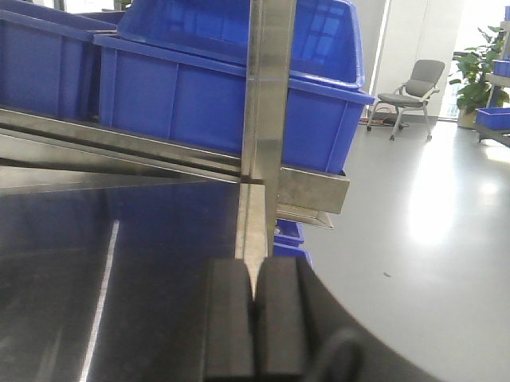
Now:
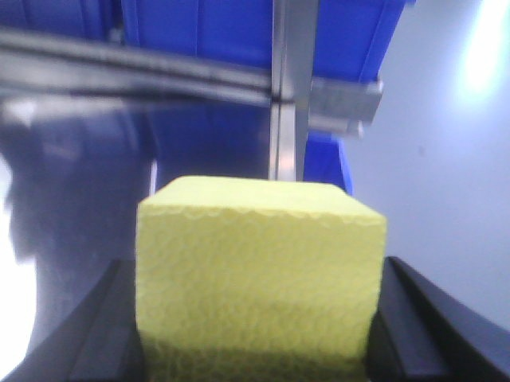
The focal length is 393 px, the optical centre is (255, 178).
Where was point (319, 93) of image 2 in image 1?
[288, 180]
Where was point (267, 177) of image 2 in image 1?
[235, 244]
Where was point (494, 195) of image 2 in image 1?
[466, 323]
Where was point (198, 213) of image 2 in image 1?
out of view
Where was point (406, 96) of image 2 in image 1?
[367, 225]
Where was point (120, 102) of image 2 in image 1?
[82, 176]
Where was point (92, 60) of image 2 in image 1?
[60, 138]
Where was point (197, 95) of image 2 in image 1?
[165, 175]
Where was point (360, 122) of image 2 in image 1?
[329, 212]
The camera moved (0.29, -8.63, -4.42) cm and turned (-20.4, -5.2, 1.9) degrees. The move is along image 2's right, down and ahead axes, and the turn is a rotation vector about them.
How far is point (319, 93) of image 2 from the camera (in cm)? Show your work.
Match in image 1: (288, 180)
Lens distortion: small
Corrected for the turn = (288, 180) rotated by (20.4, 5.2, -1.9) degrees = (326, 31)
Shift in y = 31 - 93 = -62 px
Pixels from centre = 31 - 178 = -147 px
Depth = (focal length * move down - pixels from centre * move ahead) / shift = (393 * (-8.63) - (-147) * (-4.42)) / (-62) = (-3391.59 - 649.74) / (-62) = -4041.33 / (-62) = 65.2 cm
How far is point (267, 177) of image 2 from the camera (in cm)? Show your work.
Match in image 1: (235, 244)
Lens distortion: small
Corrected for the turn = (235, 244) rotated by (20.4, 5.2, -1.9) degrees = (271, 103)
Shift in y = 103 - 177 = -74 px
Pixels from centre = 103 - 178 = -75 px
Depth = (focal length * move down - pixels from centre * move ahead) / shift = (393 * (-8.63) - (-75) * (-4.42)) / (-74) = (-3391.59 - 331.5) / (-74) = -3723.09 / (-74) = 50.3 cm
